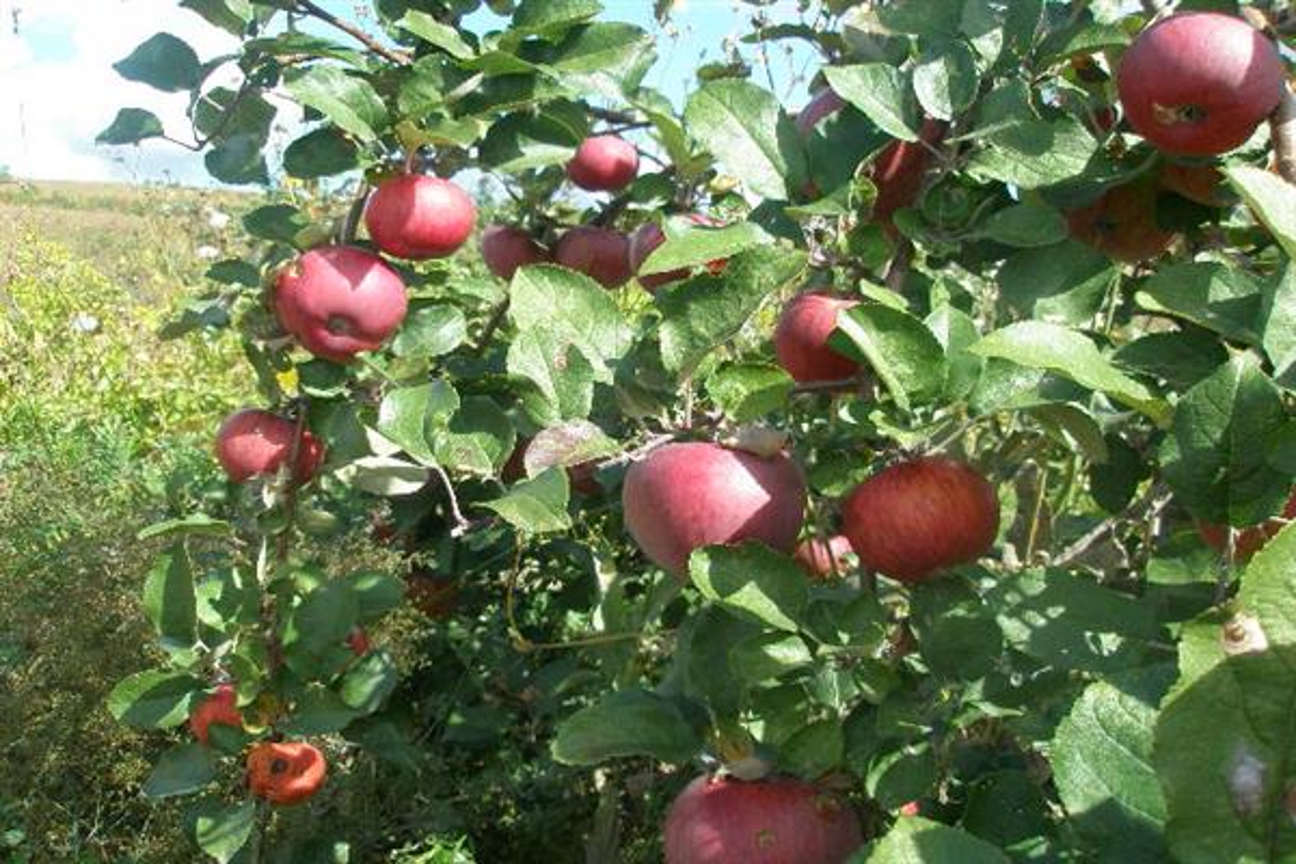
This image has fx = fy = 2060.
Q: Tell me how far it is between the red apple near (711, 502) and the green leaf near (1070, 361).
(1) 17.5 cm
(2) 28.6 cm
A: (1) 17.5 cm
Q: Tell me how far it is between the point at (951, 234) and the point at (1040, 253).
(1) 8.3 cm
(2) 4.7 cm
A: (2) 4.7 cm
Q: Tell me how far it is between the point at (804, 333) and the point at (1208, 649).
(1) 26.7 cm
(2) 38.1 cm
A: (2) 38.1 cm
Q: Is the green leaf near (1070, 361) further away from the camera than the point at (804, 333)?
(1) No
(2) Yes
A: (1) No
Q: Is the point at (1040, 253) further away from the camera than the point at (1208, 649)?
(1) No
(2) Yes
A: (2) Yes
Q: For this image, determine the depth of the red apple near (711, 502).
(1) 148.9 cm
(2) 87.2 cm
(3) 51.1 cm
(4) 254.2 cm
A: (2) 87.2 cm
